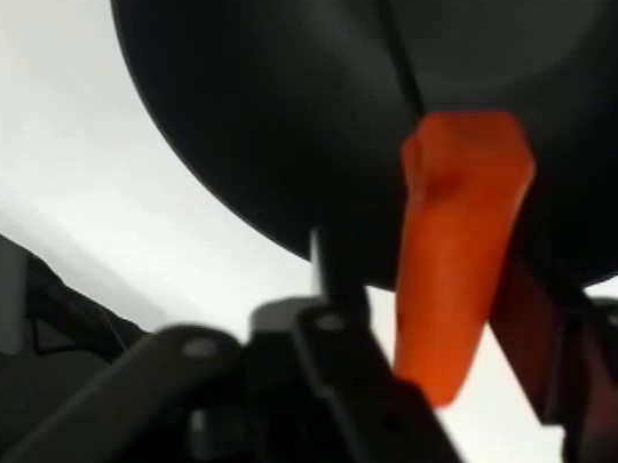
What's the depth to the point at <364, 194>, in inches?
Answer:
around 11.5 in
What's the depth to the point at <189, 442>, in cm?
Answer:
around 11.1 cm
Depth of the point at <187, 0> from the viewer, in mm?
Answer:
around 251 mm
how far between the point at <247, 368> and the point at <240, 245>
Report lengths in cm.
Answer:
around 28.2 cm
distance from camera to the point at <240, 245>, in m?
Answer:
around 0.401 m
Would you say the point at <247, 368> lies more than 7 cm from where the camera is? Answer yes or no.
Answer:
yes
